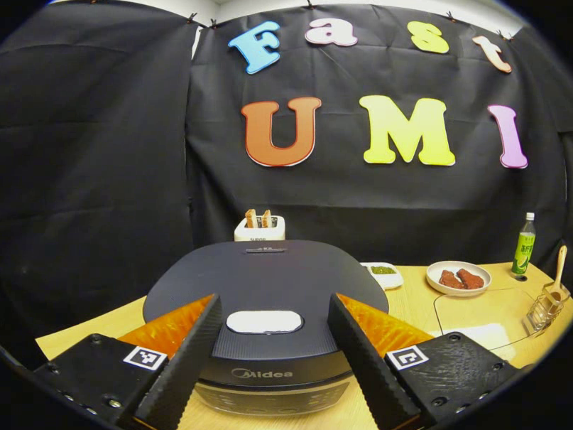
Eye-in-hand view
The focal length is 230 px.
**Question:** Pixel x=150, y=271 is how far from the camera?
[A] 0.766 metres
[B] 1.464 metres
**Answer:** A

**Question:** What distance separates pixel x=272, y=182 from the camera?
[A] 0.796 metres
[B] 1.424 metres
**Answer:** A

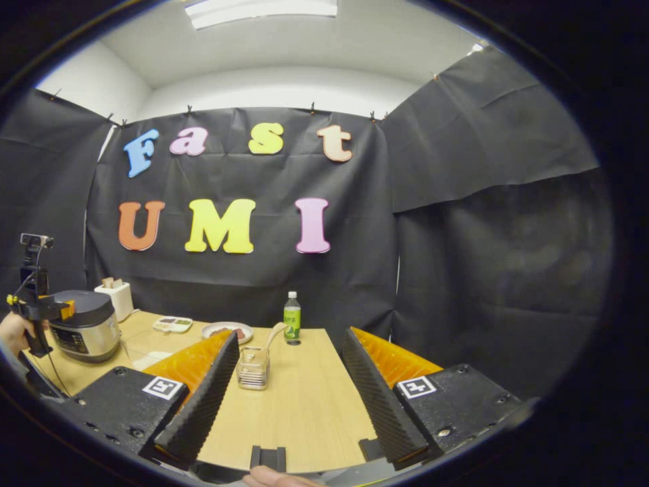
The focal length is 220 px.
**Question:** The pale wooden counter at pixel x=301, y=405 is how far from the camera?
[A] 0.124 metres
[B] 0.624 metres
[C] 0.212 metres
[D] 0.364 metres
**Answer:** D

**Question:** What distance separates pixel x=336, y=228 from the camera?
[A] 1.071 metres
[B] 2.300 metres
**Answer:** A

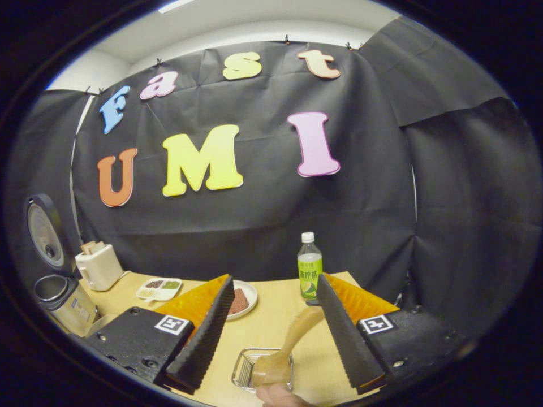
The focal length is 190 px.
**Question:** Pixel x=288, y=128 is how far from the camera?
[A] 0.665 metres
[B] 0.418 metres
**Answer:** A

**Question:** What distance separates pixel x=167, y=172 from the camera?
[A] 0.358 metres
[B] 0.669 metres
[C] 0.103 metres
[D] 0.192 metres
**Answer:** B

